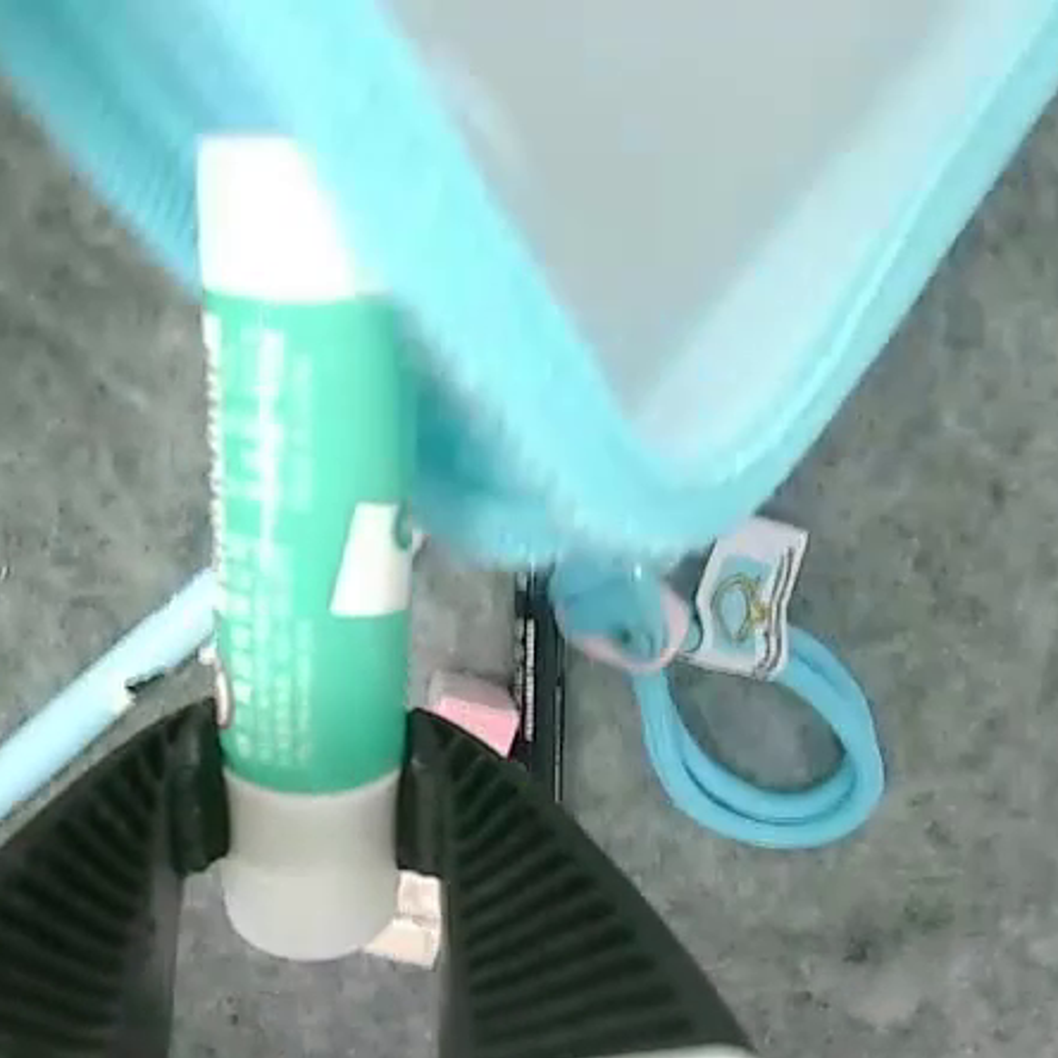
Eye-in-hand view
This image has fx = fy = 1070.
Grasp planning: width of the glue stick in millimetres?
21 mm
The glue stick is how far from the camera?
1: 98 mm 2: 32 mm 3: 56 mm
1
